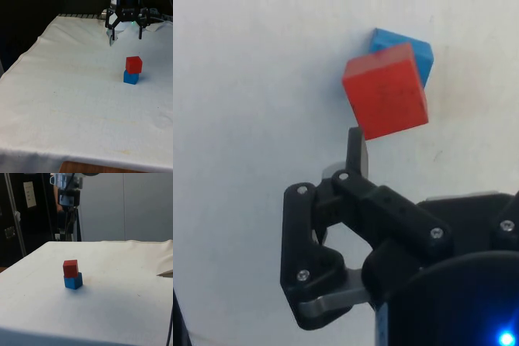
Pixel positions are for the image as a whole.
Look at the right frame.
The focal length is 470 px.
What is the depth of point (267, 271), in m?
0.541
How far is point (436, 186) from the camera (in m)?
0.479
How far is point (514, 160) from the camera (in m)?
0.463
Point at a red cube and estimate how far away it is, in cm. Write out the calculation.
Pixel: (385, 90)
Opposite edges: (373, 53), (396, 131)
Apparent size = sqrt((396 - 373)^2 + (131 - 53)^2) = 81 px
Real size ≈ 5.9 cm
Distance from the camera = focal length * real size / apparent size = 470 * 5.9 / 81 = 34.2 cm
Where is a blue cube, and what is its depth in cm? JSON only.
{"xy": [423, 57], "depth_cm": 36.3}
